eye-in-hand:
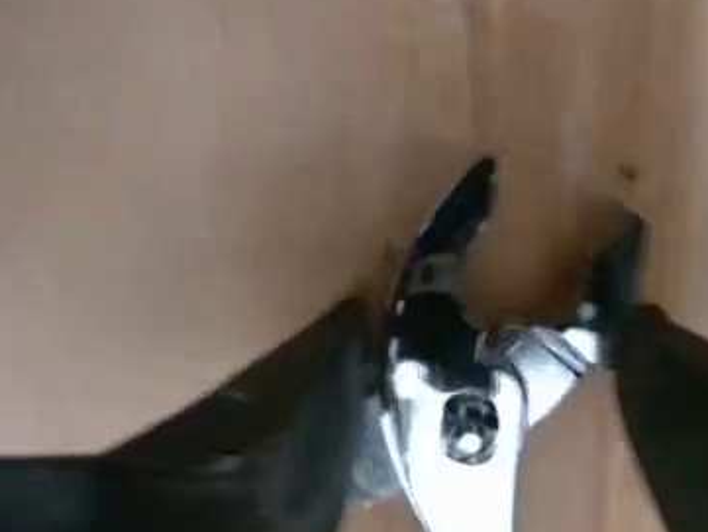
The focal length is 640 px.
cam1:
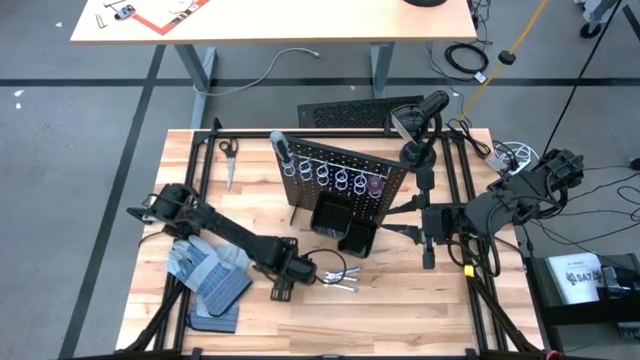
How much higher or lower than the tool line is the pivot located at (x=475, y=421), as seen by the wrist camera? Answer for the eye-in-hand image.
1 cm down.
